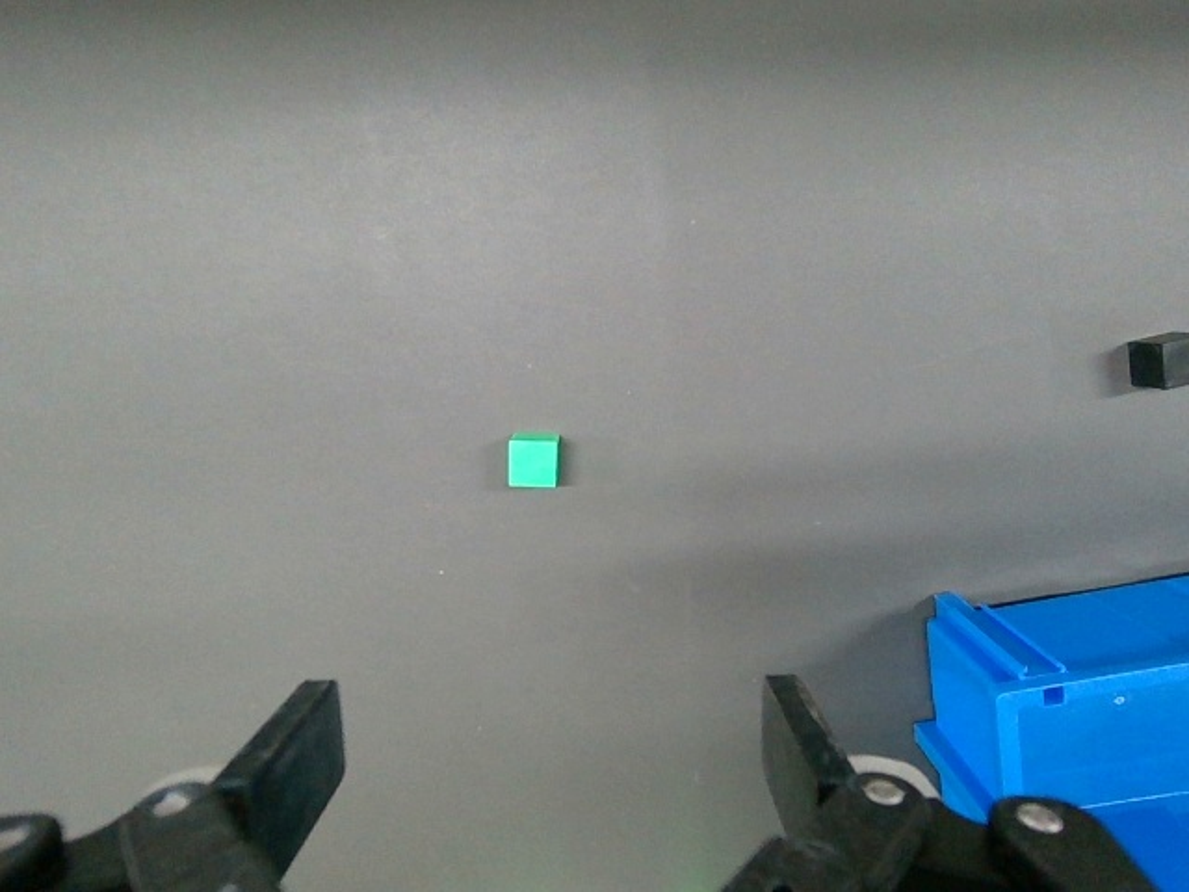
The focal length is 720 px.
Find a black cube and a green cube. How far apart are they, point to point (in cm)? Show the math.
Black cube: pixel (1156, 359), depth ≈ 54.1 cm
Green cube: pixel (534, 459), depth ≈ 55.2 cm
Offset in the image plane ≈ 47.8 cm
Depth offset = 55.2 − 54.1 = 1.1 cm
Total distance = √(offset in the image plane² + depth offset²) = √(47.8² + 1.1²) = 47.8 cm
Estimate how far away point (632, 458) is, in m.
0.57
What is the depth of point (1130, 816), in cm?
60.7
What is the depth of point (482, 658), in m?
0.60
